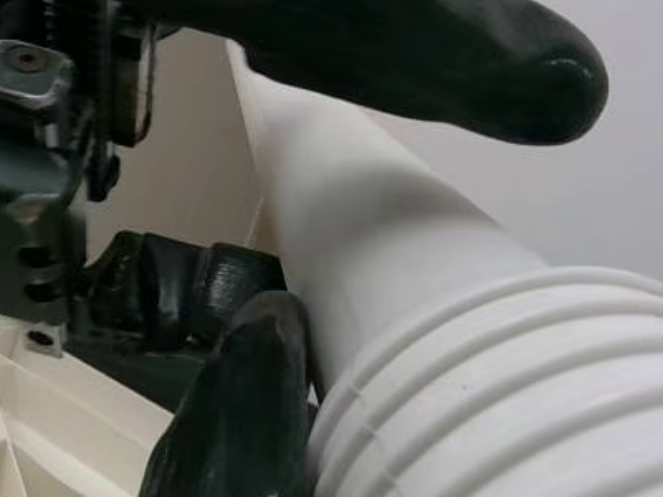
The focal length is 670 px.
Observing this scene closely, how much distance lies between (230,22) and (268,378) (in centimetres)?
4.3

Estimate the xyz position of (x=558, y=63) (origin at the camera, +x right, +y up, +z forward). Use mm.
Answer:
(28, 23, 87)

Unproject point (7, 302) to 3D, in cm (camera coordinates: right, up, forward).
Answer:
(-5.2, -0.9, 10.2)

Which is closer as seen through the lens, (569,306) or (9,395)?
(569,306)

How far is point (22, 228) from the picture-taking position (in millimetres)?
87

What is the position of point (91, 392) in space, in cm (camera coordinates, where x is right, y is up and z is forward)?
(-16.2, -9.7, 43.8)

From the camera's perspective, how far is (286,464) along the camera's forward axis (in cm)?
6.3

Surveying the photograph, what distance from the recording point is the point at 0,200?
8.4cm

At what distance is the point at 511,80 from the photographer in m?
0.09

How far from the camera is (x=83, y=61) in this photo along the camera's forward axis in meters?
0.10

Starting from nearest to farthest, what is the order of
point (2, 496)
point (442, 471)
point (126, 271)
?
point (442, 471), point (126, 271), point (2, 496)

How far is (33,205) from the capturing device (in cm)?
8.5

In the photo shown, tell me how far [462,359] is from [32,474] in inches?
12.48

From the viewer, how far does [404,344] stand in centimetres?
6.7

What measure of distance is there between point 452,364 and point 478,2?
0.04 m

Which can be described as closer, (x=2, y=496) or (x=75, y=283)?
(x=75, y=283)

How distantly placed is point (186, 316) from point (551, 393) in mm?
86

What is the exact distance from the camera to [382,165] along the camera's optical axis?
11.3cm

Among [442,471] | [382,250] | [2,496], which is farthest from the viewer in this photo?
[2,496]

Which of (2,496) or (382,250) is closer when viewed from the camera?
(382,250)

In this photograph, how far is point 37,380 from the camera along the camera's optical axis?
0.43 meters

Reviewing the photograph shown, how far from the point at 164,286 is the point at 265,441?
7.7 cm

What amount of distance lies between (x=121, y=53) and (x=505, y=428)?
73mm
